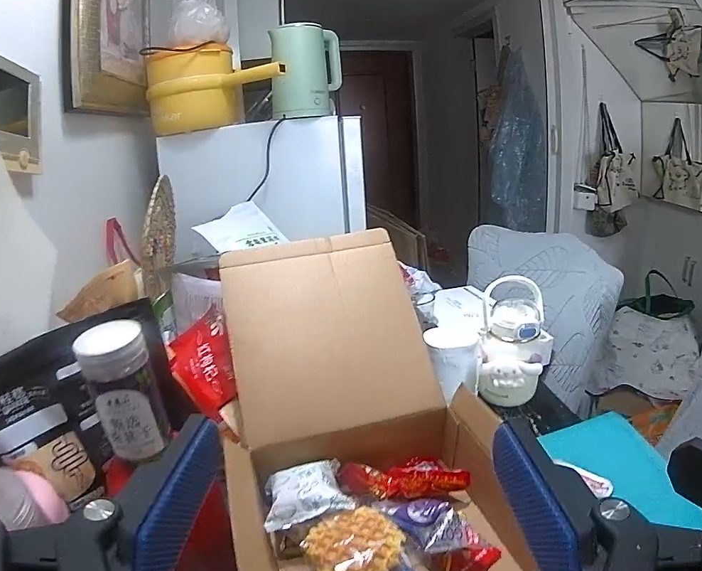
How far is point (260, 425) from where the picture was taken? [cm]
43.9 centimeters

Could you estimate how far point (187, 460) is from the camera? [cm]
8.9 centimeters

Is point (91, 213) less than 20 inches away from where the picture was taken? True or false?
false

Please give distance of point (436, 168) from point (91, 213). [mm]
3337 millimeters

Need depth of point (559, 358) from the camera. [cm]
71.6 centimeters

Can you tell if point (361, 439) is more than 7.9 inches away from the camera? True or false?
true

